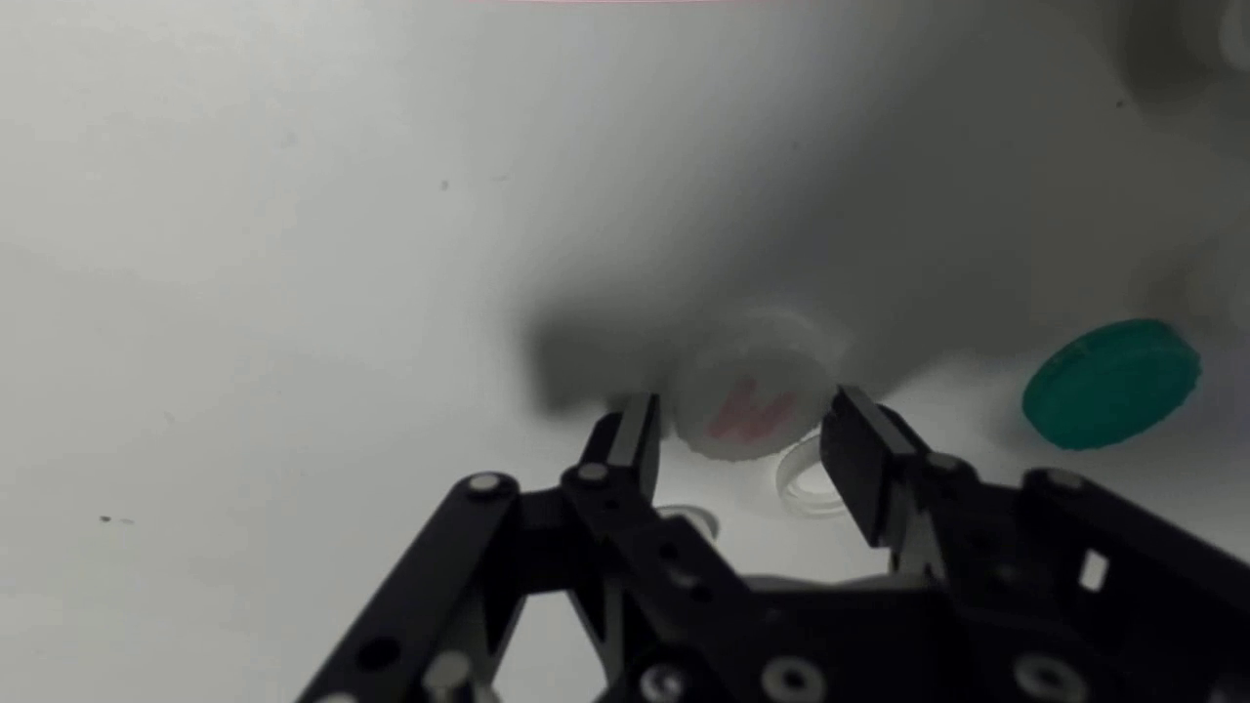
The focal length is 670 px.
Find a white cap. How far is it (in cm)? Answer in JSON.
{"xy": [753, 384], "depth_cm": 15.4}
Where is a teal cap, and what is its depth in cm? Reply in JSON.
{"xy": [1117, 379], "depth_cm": 16.7}
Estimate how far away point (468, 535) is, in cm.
10.6
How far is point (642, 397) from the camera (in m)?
0.157
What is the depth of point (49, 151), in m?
0.106
